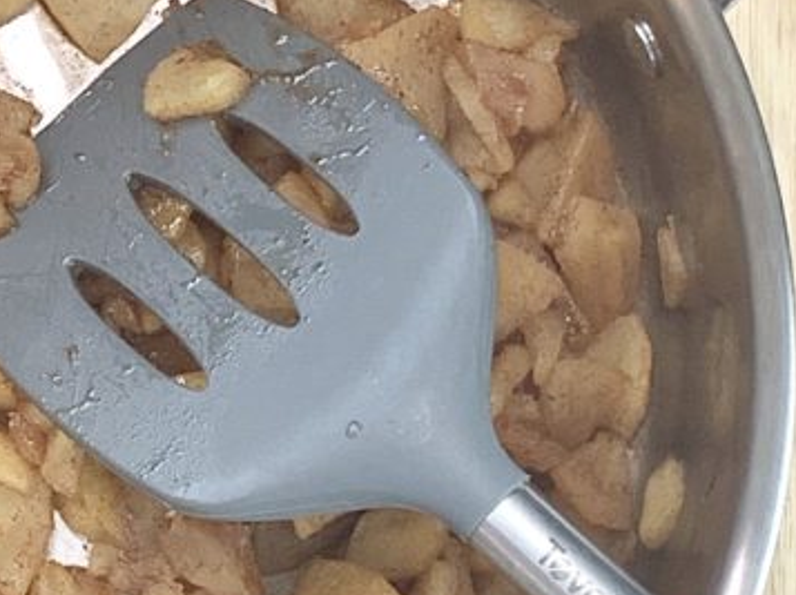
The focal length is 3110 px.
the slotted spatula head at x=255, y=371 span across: 0.08 metres.
